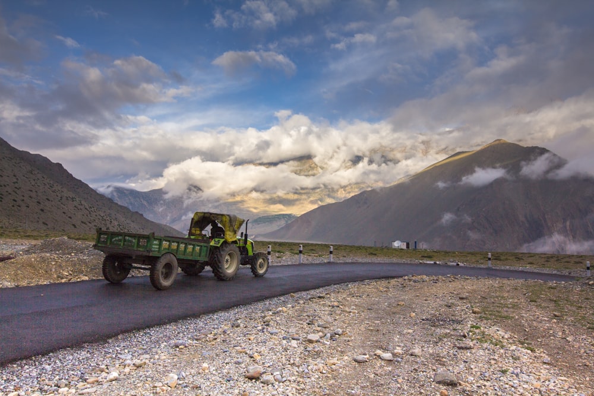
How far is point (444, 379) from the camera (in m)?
5.438
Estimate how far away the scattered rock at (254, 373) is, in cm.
544.1
